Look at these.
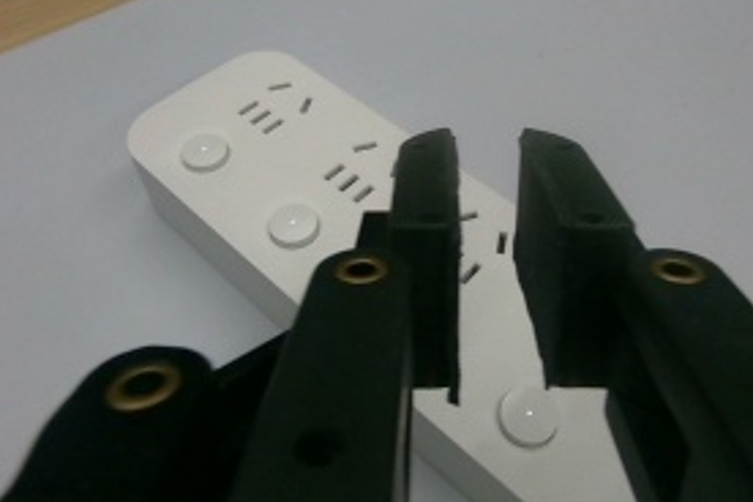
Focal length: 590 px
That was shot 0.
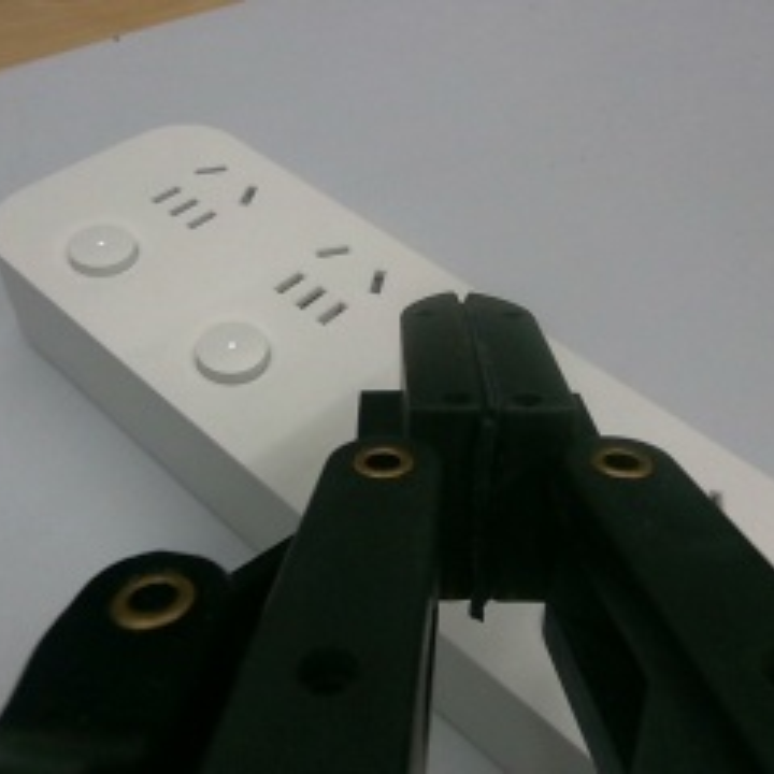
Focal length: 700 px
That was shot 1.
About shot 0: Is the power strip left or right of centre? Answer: left
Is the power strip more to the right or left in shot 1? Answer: left
